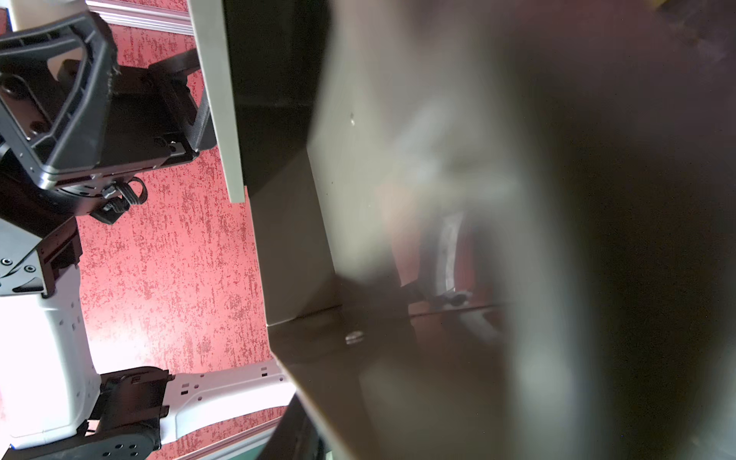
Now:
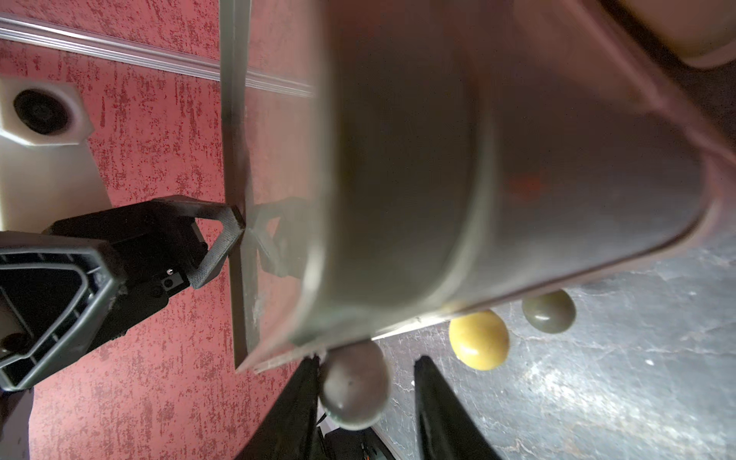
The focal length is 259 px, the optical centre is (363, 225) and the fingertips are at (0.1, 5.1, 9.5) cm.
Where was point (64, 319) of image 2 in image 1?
[73, 97]
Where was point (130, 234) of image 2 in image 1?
[127, 90]
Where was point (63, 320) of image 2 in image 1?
[72, 98]
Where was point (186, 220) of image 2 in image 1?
[181, 87]
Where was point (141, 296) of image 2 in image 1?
[146, 139]
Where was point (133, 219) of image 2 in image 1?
[134, 80]
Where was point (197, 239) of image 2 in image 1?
[193, 106]
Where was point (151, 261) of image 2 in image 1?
[153, 122]
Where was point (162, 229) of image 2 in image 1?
[159, 92]
